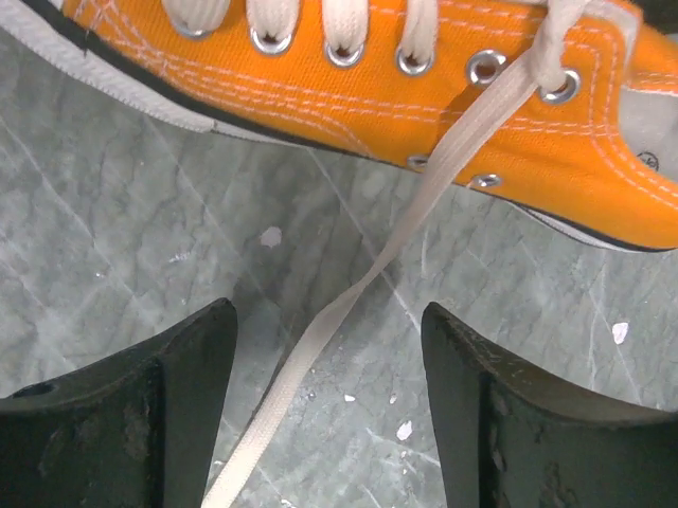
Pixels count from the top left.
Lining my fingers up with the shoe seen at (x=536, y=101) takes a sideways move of 50 millimeters right.
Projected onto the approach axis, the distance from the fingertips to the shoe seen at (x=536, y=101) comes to 14 millimeters.
